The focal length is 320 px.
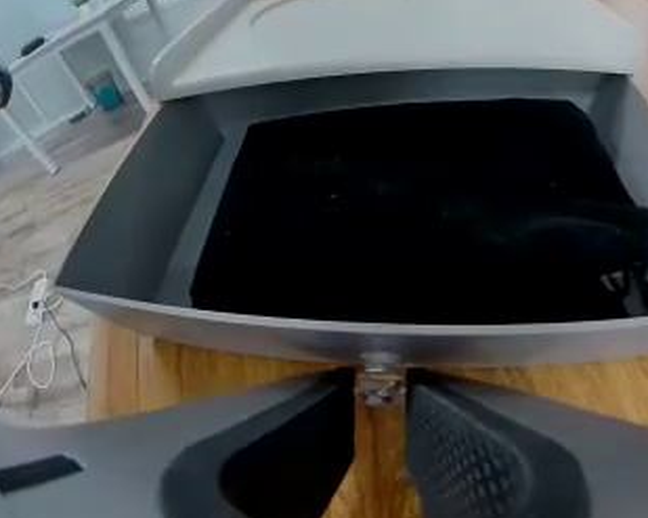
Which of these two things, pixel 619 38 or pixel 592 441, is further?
pixel 619 38

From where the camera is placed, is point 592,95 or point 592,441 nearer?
point 592,441

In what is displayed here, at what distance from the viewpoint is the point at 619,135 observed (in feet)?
0.33

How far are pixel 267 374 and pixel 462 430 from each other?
0.280 ft

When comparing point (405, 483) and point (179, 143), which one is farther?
point (179, 143)

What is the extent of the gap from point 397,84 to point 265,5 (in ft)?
0.46

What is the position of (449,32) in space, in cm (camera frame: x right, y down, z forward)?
(5.5, -10.4, 11.6)

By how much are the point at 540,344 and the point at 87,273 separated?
0.554 ft

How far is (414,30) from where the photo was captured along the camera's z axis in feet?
0.40

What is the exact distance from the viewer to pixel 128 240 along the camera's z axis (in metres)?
0.14

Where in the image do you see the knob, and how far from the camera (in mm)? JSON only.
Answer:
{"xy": [378, 376], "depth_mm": 104}

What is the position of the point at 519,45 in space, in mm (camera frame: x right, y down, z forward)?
(81, -91, 100)

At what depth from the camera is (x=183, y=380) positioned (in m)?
0.14

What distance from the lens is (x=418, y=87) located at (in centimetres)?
13.5

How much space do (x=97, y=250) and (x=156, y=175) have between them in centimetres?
4.6

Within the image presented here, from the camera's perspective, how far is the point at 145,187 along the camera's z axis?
0.14m

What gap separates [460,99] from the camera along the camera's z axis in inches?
5.27

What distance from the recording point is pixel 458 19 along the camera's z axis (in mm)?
121
